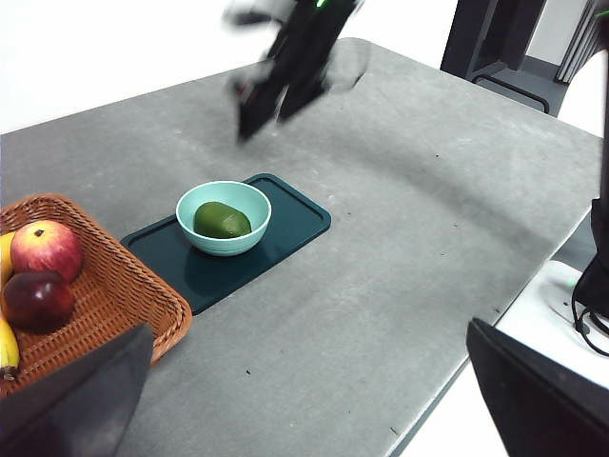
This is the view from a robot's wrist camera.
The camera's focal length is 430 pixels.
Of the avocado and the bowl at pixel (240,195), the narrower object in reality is the avocado.
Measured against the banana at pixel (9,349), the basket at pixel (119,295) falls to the right in the image.
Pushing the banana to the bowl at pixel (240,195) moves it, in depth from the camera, farther
